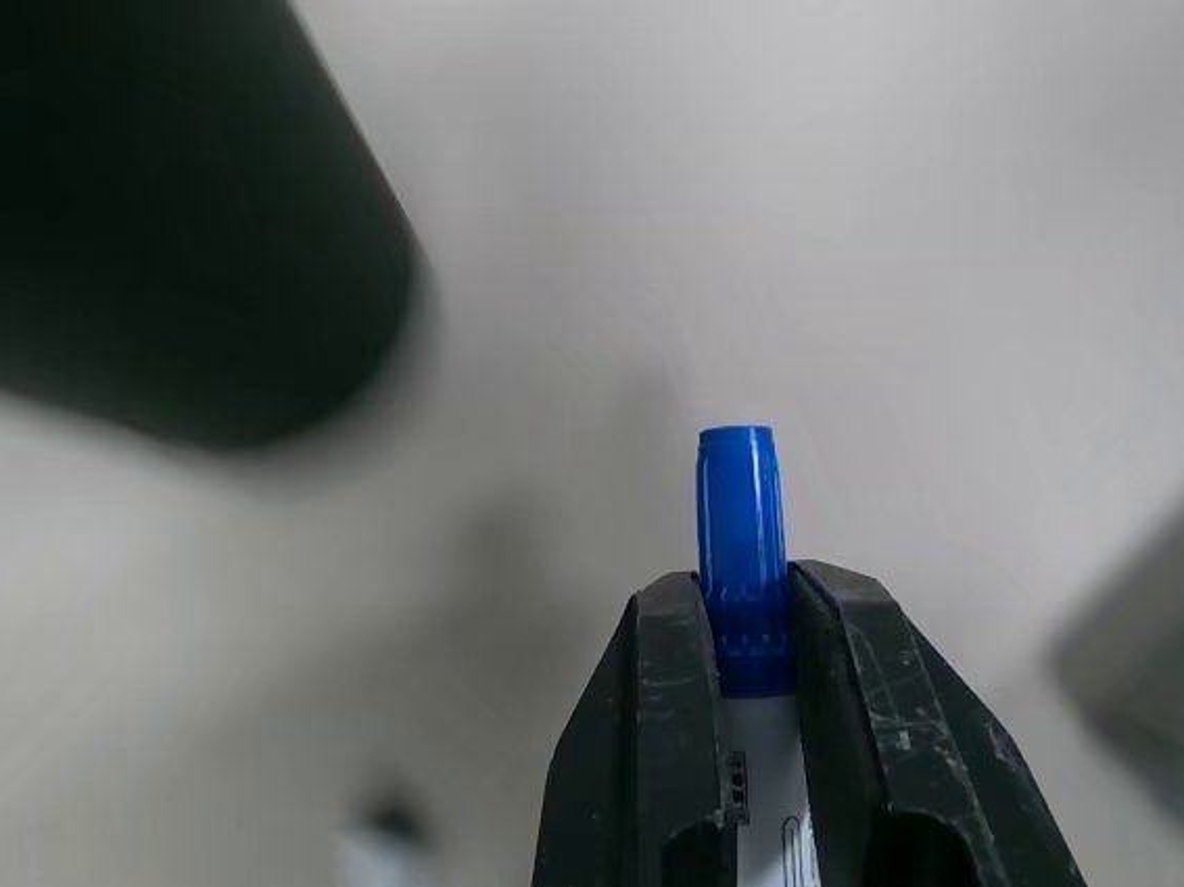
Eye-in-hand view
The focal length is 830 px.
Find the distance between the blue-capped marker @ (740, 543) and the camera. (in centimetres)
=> I'd say 10.0 centimetres.
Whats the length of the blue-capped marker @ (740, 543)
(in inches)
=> Around 1.3 inches, longest side.
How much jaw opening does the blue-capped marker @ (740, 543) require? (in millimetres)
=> 10 millimetres
